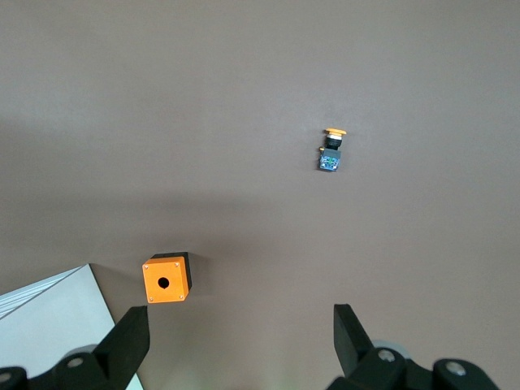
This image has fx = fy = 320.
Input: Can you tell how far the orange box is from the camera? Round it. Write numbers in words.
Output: twenty-three inches
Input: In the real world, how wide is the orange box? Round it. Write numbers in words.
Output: three inches
